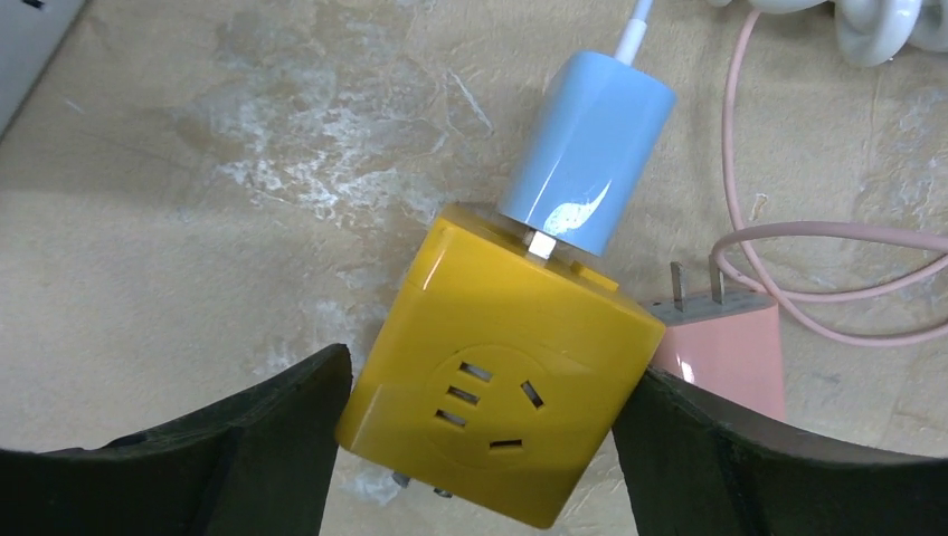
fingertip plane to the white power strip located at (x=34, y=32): 61mm
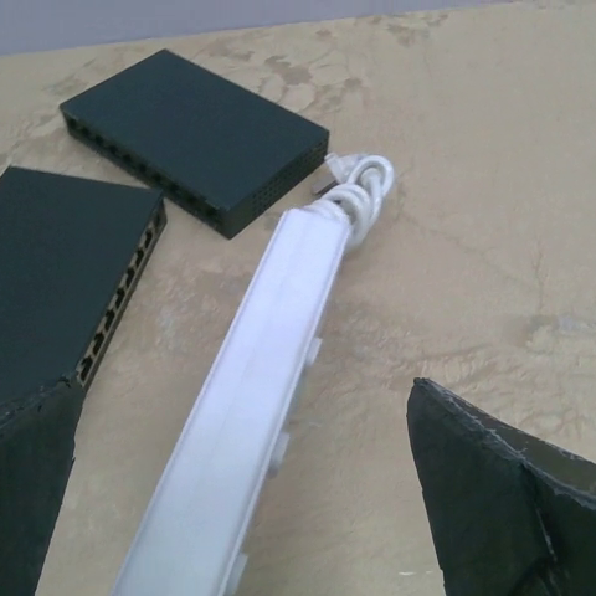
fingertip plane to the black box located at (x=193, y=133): 232mm
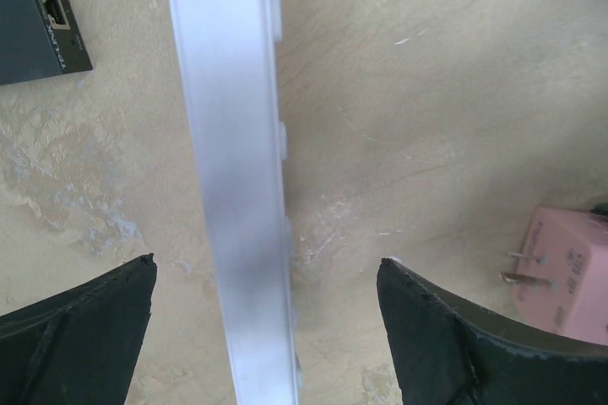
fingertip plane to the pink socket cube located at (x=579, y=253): 9mm
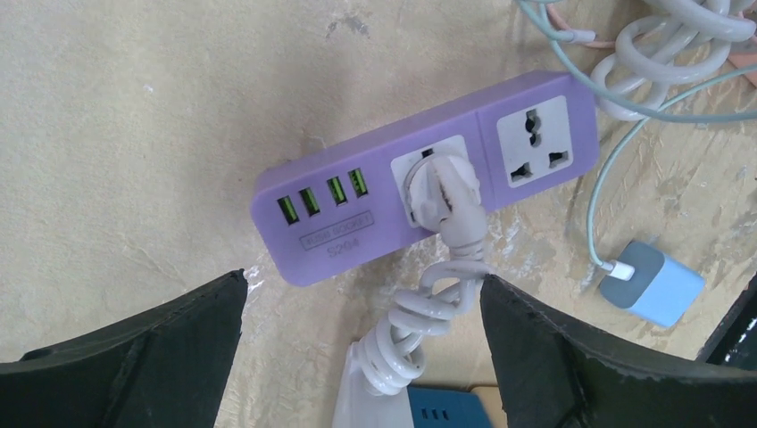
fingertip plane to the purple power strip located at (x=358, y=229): 27mm
